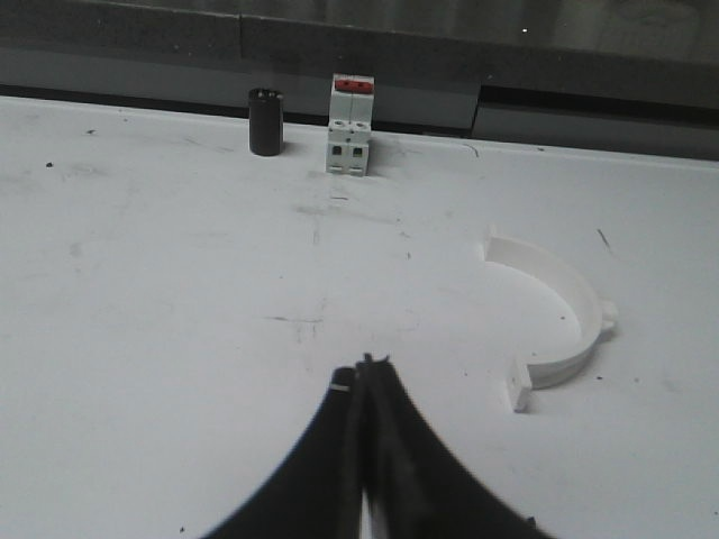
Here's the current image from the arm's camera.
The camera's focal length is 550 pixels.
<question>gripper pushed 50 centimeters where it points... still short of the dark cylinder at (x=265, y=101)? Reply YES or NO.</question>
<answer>NO</answer>
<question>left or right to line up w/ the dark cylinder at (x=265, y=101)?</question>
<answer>left</answer>
